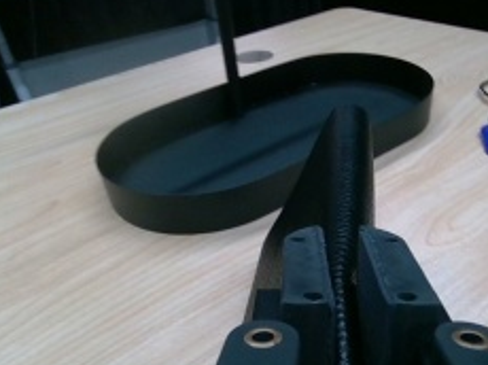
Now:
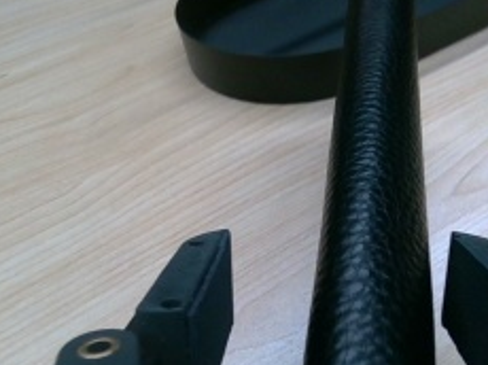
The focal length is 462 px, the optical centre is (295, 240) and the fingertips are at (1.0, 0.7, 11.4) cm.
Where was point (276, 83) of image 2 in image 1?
[185, 216]
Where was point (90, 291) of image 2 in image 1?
out of view
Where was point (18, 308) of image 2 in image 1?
out of view
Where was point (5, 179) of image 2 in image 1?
out of view
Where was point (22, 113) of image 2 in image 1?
out of view
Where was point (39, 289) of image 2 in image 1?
out of view
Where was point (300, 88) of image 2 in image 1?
[206, 219]
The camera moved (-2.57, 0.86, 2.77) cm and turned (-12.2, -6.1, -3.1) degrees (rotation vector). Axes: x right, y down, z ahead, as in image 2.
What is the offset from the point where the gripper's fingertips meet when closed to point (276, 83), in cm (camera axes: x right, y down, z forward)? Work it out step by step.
In image 1: (185, 216)
Lens distortion: small
Without the rotation = (185, 216) rotated by (12.2, 6.1, 3.1) degrees = (237, 111)
Shift in x = 237 - 276 = -39 px
Pixels from centre = 237 - 295 = -58 px
Depth = (focal length * move right - pixels from centre * move ahead) / shift = (462 * (-2.57) - (-58) * 2.77) / (-39) = (-1187.34 - (-160.66)) / (-39) = -1026.68 / (-39) = 26.3 cm
Right of the camera = (x - centre x) * depth / focal length = (276 - 295) * 26.3 / 462 = -1.1 cm
Down from the camera = (y - centre y) * depth / focal length = (83 - 240) * 26.3 / 462 = -8.9 cm
Offset = (right, down, depth) - fingertips = (-1.1, -8.9, 26.3) - (1.0, 0.7, 11.4) = (-2.1, -9.6, 14.9) cm
Would the fingertips close on that exact spot? no
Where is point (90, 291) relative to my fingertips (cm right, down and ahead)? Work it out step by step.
In image 1: out of view, so can't triangulate
Depth by eye ~ 19.5 cm
Right of the camera = (x - centre x) * depth / focal length = (90 - 295) * 19.5 / 462 = -8.7 cm
Down from the camera = (y - centre y) * depth / focal length = (291 - 240) * 19.5 / 462 = 2.2 cm
Offset = (right, down, depth) - fingertips = (-8.7, 2.2, 19.5) - (1.0, 0.7, 11.4) = (-9.7, 1.5, 8.1) cm
Would the fingertips close on that exact spot? no
